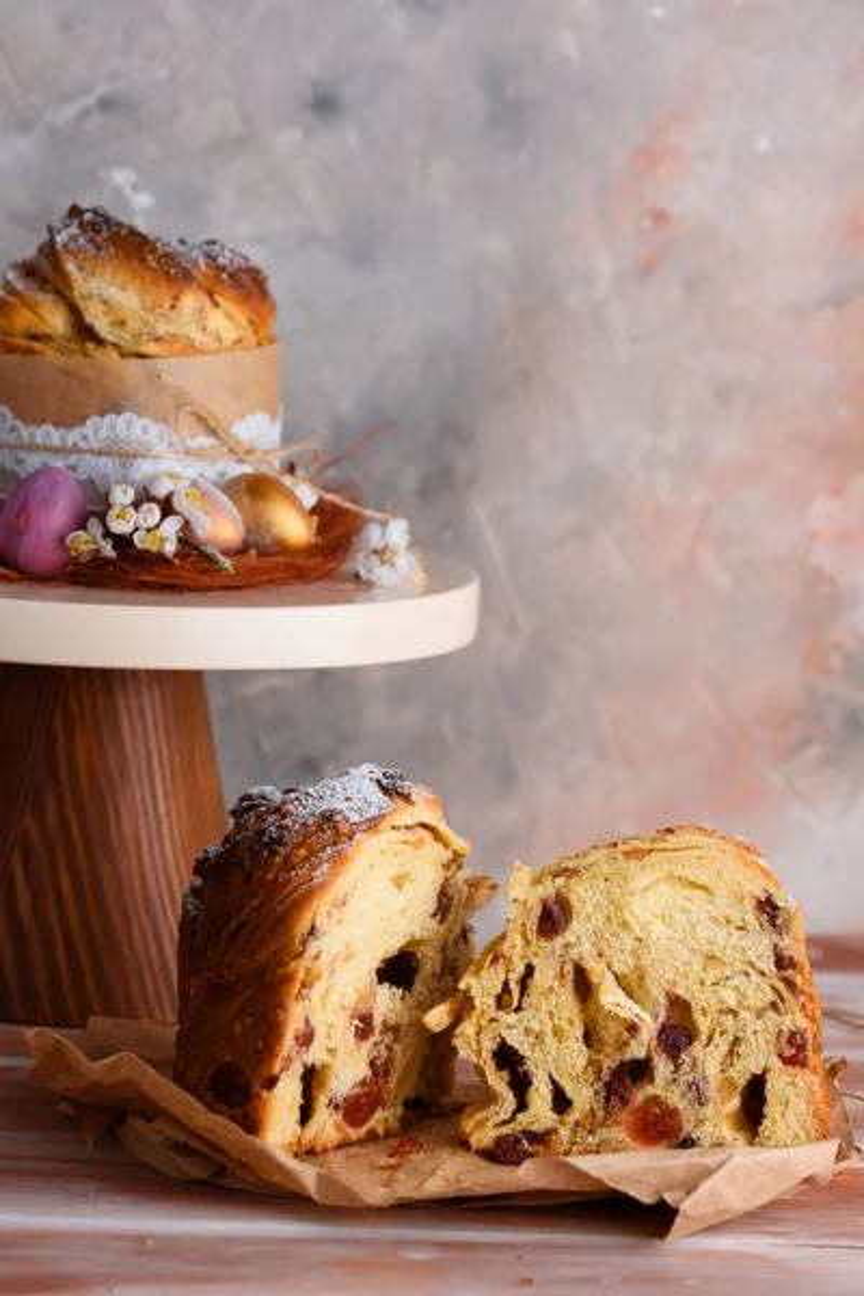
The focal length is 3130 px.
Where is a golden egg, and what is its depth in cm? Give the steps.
Location: (271, 513)
Endpoints: (232, 478), (307, 547)
Span in the image = √((307 - 232)² + (547 - 478)²) = 102 px
Physical span ≈ 3.8 cm
Depth = focal length · physical span / span in the image = 3130 · 3.8 / 102 = 116.6 cm
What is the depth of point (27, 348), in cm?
116.3
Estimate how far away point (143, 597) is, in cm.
109.5
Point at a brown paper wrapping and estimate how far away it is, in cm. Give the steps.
Location: (405, 1161)
Endpoints: (35, 1076), (845, 1167)
Span in the image = √((845 - 35)² + (1167 - 1076)²) = 815 px
Physical span ≈ 25.4 cm
Depth = focal length · physical span / span in the image = 3130 · 25.4 / 815 = 97.5 cm
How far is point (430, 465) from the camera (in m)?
1.417
